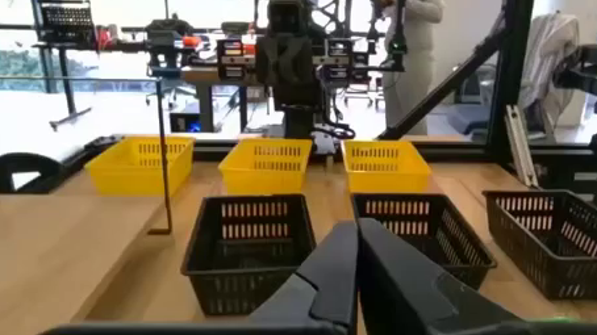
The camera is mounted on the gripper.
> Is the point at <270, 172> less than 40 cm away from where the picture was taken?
No
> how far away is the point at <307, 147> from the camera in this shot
70.4 cm
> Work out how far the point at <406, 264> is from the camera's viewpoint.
7.8 cm
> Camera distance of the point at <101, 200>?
49.2 cm
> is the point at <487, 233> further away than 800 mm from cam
No
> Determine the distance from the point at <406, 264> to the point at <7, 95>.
479.6 cm
